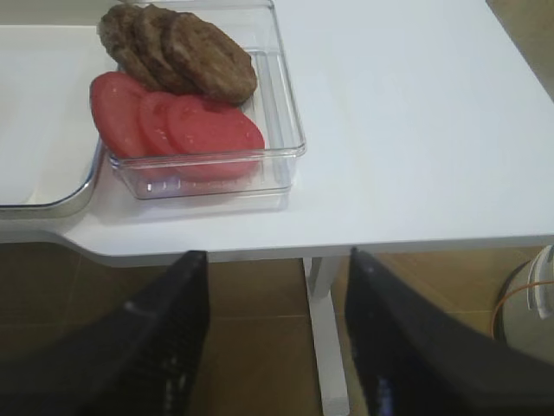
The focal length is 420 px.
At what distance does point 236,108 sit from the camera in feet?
1.246

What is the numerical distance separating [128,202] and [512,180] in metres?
0.309

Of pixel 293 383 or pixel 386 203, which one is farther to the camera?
pixel 293 383

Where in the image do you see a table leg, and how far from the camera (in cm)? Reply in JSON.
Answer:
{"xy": [319, 347], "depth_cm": 101.6}

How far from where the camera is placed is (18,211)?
28.2 cm

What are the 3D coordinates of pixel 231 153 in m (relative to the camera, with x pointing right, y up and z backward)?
(-0.033, 0.028, -0.287)

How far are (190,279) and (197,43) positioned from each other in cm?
29.7

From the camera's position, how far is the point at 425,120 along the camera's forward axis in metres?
0.390

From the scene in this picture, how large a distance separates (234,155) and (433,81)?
0.247 metres

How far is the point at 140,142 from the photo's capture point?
0.292m

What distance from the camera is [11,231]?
299 millimetres

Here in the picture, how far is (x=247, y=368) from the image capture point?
100.8 centimetres

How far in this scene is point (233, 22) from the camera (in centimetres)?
43.5

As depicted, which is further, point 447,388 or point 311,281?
point 311,281

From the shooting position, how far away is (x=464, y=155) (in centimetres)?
36.7

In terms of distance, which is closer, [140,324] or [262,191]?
[140,324]

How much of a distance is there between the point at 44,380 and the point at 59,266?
125.6cm

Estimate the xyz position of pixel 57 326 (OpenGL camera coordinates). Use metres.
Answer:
(-0.554, -0.328, -1.064)
